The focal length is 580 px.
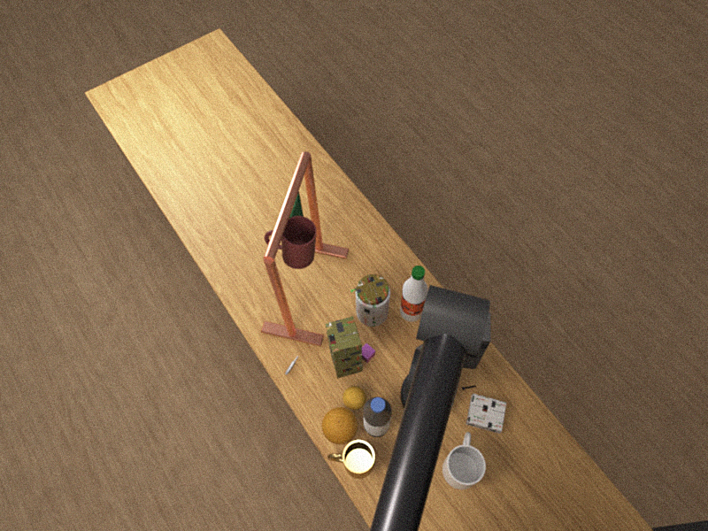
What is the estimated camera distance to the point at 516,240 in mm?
2530

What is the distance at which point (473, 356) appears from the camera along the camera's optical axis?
1368 mm

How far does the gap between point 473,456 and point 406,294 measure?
398mm

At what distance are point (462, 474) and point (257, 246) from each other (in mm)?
796

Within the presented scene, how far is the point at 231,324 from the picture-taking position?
2376 millimetres

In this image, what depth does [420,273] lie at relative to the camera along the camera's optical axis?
1318 mm

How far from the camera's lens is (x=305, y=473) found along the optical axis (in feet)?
6.910

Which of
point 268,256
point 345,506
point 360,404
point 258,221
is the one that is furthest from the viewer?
point 345,506

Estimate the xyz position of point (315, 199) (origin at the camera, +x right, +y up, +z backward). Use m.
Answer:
(-0.091, 0.157, -1.388)

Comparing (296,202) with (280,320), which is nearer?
(296,202)

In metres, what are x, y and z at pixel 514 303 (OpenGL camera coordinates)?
(0.658, -0.154, -2.395)

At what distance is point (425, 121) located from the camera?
9.326 ft

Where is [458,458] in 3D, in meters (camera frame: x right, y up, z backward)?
(0.242, -0.447, -1.351)

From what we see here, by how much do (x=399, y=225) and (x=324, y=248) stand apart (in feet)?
3.348

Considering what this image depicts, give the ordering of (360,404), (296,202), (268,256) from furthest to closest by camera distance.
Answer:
(360,404) > (296,202) > (268,256)

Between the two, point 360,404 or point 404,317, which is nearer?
point 360,404

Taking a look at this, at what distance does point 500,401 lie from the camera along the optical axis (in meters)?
1.387

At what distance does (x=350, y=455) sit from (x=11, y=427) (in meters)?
1.542

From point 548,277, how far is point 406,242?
610mm

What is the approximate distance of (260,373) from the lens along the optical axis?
2.278 metres

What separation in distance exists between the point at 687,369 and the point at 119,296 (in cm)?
228.6

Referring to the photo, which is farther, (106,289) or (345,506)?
(106,289)

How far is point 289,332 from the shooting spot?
1.460 meters
